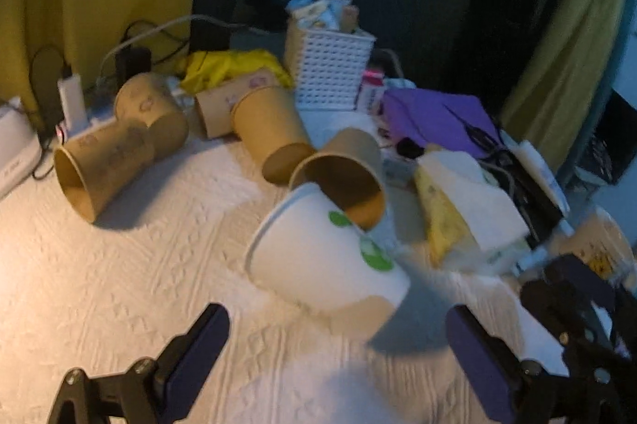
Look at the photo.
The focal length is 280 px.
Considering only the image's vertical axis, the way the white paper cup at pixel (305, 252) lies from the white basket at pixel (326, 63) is down.
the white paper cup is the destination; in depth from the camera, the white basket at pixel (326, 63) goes closer
